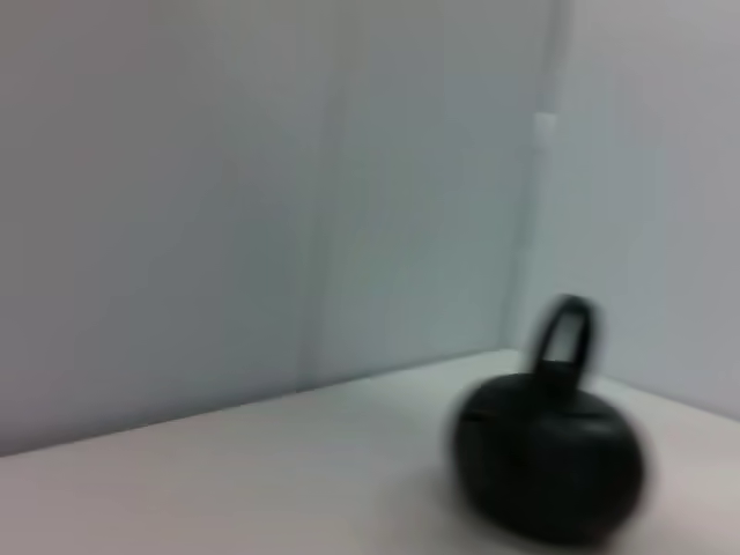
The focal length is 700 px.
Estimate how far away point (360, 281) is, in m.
0.669
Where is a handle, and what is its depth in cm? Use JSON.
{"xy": [559, 376], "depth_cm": 45.2}
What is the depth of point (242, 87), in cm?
51.8
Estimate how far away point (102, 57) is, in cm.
43.6
